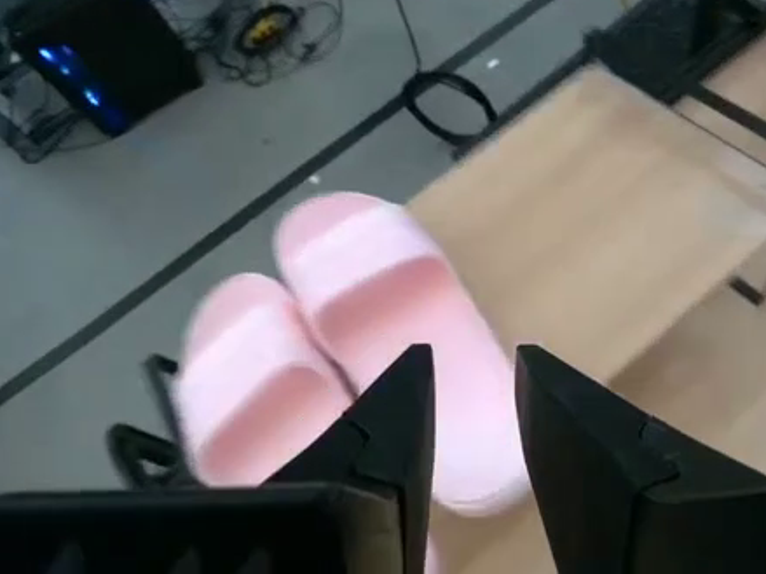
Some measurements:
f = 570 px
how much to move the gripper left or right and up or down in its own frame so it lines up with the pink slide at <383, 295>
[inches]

1.3 inches to the left; 3.1 inches down

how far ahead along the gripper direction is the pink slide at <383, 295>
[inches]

about 8.7 inches

